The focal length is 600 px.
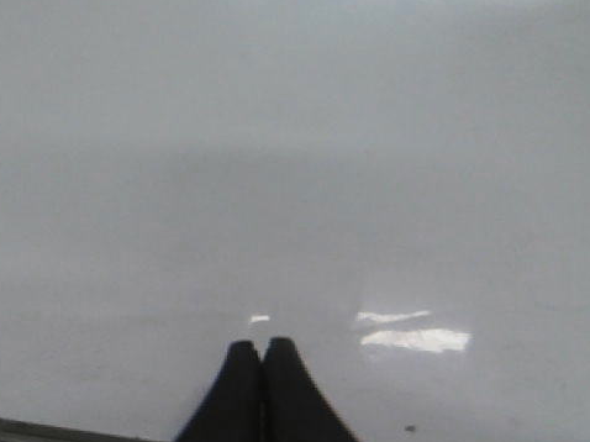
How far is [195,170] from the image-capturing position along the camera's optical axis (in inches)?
6.21

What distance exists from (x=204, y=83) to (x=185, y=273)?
0.166 ft

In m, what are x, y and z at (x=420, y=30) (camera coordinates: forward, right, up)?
(0.159, 0.032, 0.049)

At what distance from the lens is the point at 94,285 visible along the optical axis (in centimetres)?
15.6

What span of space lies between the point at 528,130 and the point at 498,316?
0.156 feet

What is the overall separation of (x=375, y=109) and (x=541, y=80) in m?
0.042

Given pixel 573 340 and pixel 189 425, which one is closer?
pixel 189 425

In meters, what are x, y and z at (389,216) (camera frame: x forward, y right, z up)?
(0.156, 0.024, 0.001)

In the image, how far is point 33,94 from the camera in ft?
0.524

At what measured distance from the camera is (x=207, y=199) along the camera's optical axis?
0.515 feet

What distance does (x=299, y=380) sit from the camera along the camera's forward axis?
0.311 feet

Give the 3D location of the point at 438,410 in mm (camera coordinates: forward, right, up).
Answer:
(153, 36, -47)

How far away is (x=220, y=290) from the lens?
15.6 centimetres

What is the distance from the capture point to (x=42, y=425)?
0.503ft

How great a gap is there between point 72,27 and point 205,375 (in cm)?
9.9

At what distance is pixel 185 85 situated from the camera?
15.9cm

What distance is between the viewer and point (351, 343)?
0.508 feet

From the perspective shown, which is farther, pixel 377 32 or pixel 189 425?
pixel 377 32

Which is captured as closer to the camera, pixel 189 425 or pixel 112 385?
pixel 189 425

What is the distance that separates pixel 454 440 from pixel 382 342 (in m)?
0.029

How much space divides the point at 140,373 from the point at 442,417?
0.253 ft
